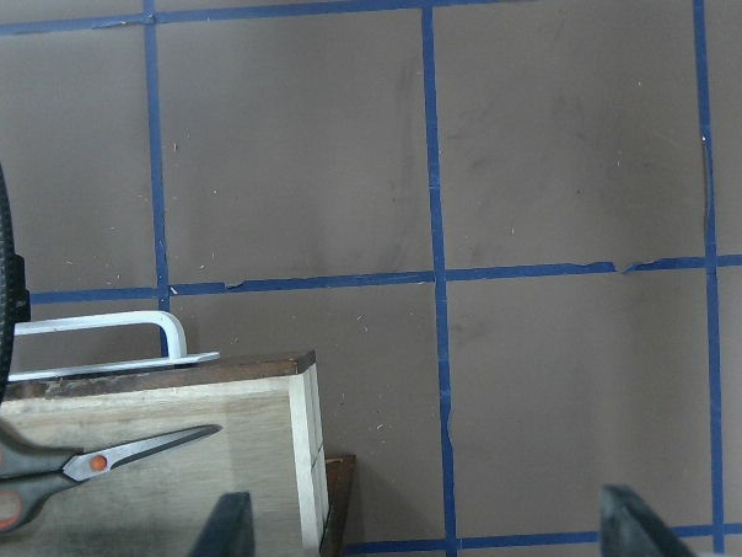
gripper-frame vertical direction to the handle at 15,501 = down
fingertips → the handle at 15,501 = 29 cm
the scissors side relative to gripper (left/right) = left
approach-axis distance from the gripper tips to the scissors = 16 cm
